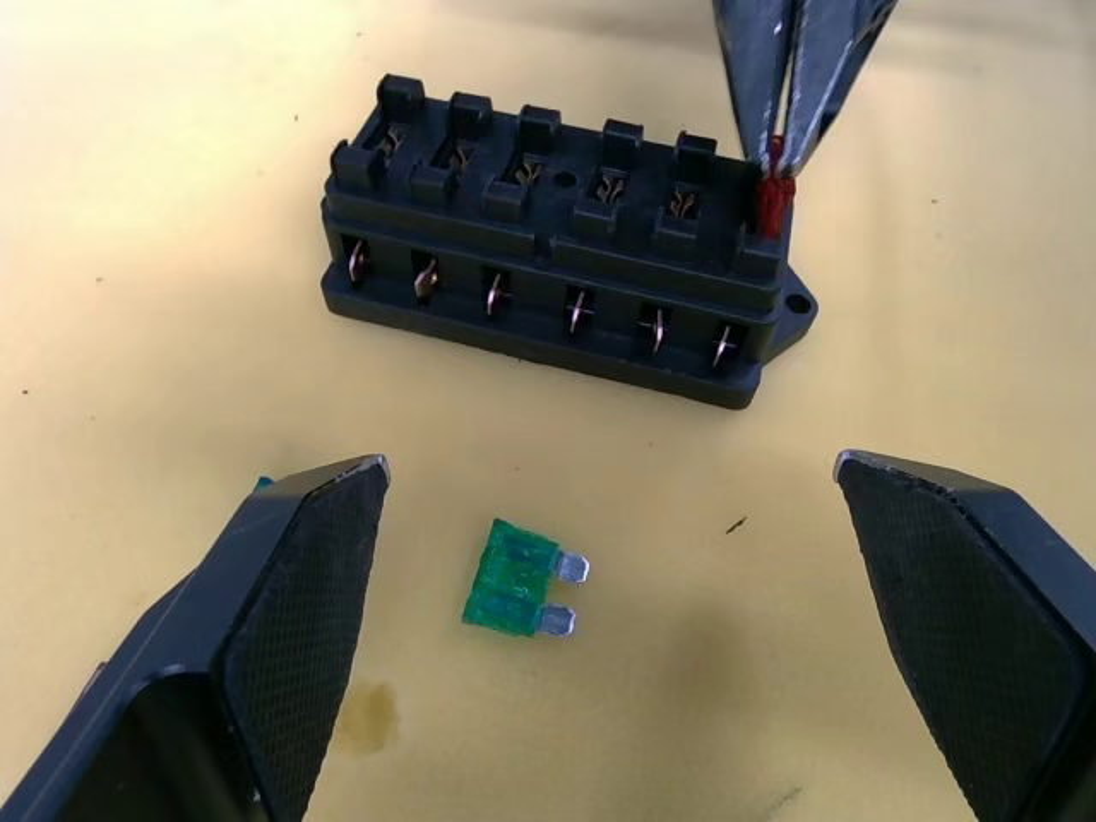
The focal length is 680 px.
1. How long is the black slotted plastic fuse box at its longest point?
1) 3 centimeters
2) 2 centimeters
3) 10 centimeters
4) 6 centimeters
3) 10 centimeters
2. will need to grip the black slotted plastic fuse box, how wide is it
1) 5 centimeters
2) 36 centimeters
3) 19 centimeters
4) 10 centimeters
1) 5 centimeters
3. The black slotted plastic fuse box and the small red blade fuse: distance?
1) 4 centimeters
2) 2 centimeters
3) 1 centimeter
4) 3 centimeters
1) 4 centimeters
